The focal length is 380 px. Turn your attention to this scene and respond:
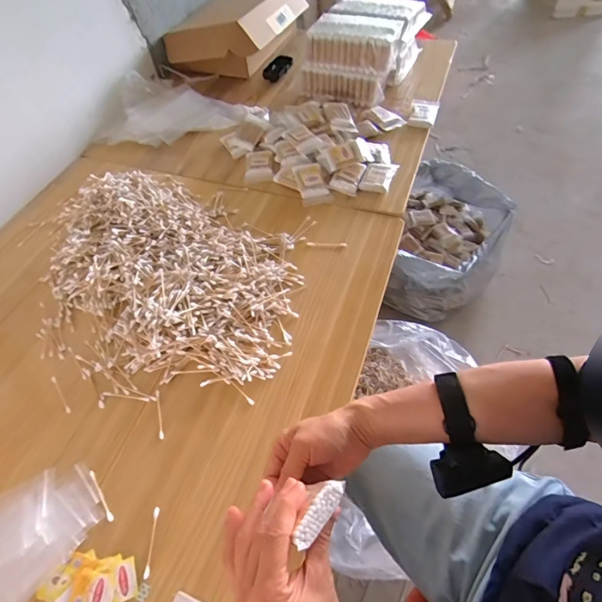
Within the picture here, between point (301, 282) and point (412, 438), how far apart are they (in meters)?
0.376

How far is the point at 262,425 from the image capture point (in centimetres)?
55.8

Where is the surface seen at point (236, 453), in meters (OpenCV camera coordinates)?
(-0.092, 0.216, 0.542)

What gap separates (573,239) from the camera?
4.532ft

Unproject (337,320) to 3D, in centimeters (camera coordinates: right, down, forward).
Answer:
(6.3, 3.4, 65.7)

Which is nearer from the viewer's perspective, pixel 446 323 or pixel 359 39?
pixel 359 39

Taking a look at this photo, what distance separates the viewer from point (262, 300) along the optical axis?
2.155ft

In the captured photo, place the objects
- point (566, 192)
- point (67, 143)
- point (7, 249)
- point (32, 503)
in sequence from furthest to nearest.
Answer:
point (566, 192)
point (67, 143)
point (7, 249)
point (32, 503)

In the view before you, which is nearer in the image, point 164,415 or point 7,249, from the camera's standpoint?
point 164,415

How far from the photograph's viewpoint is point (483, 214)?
4.395ft

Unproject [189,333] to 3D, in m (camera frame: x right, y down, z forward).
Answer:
(-0.179, 0.053, 0.617)

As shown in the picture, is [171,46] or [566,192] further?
[566,192]

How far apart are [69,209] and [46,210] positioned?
12.5 cm

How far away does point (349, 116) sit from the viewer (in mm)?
943

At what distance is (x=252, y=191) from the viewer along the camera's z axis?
2.836ft

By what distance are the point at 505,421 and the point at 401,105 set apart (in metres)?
0.920

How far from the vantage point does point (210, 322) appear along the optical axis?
0.638 metres

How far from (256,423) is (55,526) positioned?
0.282m

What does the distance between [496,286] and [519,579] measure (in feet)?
3.620

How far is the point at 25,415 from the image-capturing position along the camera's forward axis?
604mm

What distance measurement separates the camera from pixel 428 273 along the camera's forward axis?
3.737 ft

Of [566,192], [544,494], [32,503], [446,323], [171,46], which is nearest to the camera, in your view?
[544,494]

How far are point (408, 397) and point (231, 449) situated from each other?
0.283m
